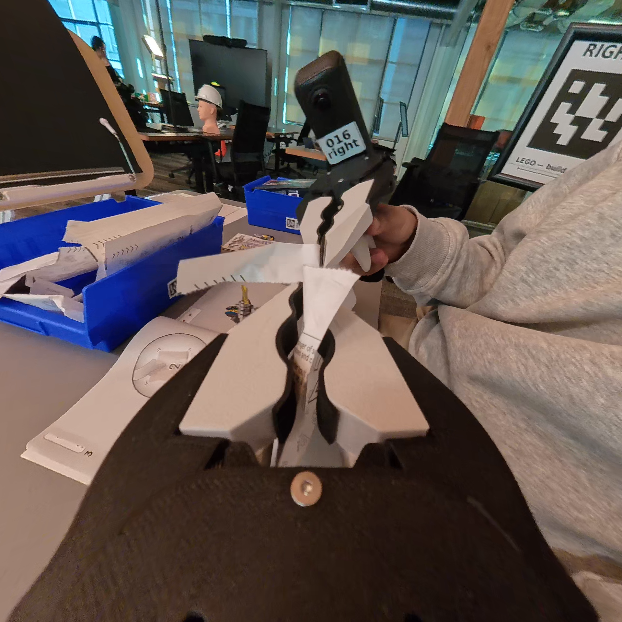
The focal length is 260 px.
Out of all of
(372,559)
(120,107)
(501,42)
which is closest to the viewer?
(372,559)

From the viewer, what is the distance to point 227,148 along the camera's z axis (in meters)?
3.841

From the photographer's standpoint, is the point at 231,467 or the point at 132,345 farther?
the point at 132,345

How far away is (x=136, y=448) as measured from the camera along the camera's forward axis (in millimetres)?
60

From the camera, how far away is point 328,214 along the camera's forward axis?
0.224 m

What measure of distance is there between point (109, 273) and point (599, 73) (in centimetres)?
101.6

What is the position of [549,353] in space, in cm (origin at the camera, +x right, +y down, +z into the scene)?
(17.7, 3.2, 19.4)

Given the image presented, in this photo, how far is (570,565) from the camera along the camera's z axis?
0.730 ft

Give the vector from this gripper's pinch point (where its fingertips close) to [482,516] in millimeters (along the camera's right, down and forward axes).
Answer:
(31, 51, -106)

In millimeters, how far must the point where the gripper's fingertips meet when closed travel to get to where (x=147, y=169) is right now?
550

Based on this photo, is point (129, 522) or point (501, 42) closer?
point (129, 522)

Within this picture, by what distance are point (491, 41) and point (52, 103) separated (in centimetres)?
303.9

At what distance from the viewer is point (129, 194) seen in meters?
1.806

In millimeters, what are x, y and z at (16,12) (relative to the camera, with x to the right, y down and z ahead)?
(-410, -415, 363)

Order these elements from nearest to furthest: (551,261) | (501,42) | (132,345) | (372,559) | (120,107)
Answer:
(372,559)
(551,261)
(132,345)
(120,107)
(501,42)

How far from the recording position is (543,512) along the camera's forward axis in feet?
0.701

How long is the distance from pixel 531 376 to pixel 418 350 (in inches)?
7.01

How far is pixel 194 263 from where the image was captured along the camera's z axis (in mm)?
148

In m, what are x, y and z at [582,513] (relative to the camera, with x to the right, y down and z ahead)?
(0.205, 0.153, 0.197)

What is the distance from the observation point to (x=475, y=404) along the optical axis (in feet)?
0.810

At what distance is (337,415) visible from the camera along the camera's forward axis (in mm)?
70

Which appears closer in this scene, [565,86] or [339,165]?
[339,165]

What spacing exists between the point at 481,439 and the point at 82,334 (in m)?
0.368

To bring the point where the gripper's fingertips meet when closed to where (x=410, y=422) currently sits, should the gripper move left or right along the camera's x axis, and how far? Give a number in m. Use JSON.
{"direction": "right", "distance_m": 0.025}

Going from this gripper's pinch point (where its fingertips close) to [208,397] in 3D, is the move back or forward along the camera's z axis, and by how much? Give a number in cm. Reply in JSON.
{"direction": "back", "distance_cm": 8.0}

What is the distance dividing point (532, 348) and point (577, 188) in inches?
8.16

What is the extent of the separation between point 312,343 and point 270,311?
2.3cm
